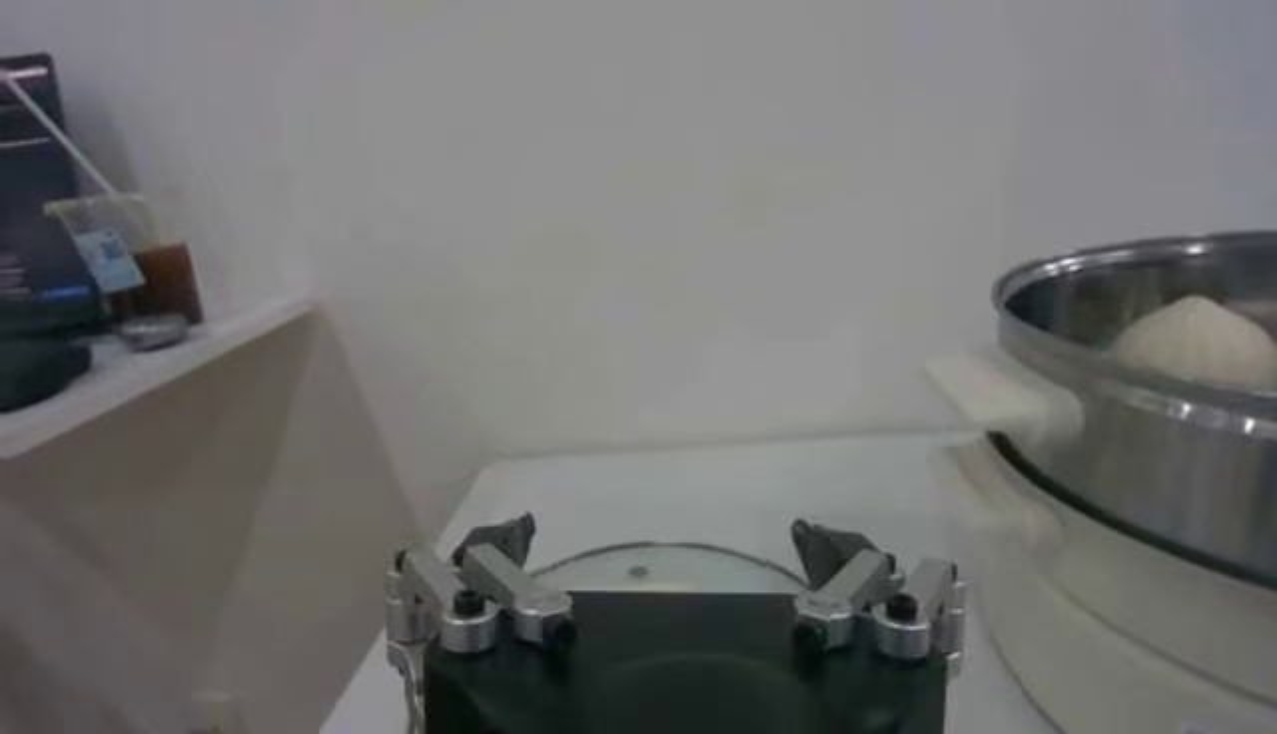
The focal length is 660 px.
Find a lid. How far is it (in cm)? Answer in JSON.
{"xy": [635, 567], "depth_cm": 51.1}
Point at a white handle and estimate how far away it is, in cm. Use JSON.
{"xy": [1004, 395], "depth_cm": 29.6}
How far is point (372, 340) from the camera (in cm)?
70.8
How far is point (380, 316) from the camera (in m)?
0.698
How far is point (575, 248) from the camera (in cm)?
64.9
